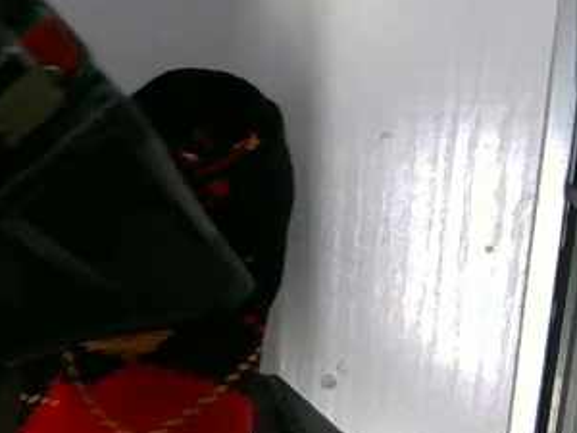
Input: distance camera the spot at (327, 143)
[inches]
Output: 7.3 in
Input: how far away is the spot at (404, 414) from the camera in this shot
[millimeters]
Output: 196 mm
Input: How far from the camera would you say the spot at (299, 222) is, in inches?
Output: 7.4 in
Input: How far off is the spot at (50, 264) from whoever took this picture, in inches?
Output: 5.0 in
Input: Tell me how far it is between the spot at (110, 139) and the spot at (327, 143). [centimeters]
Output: 8.3 cm
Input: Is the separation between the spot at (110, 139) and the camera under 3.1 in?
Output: no
